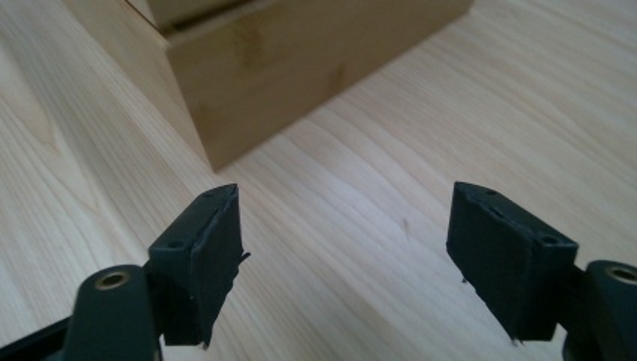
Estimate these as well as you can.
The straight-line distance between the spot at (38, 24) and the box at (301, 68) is 19.6cm.
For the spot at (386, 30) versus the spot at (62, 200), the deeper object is the spot at (386, 30).
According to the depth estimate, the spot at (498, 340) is 13.0cm from the camera.
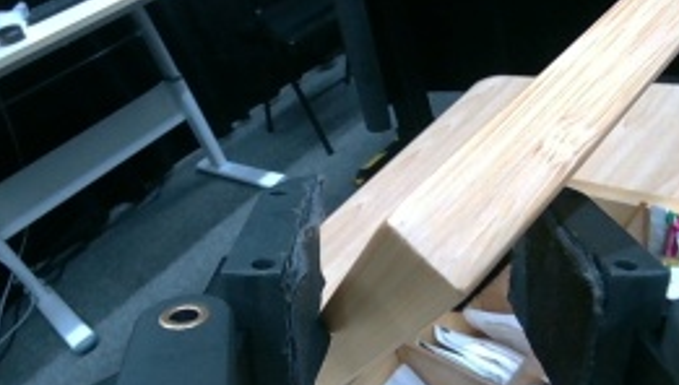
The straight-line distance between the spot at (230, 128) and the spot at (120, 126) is 50.7cm.
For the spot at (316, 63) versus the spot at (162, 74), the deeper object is the spot at (316, 63).
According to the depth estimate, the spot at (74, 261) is 202.8cm from the camera.
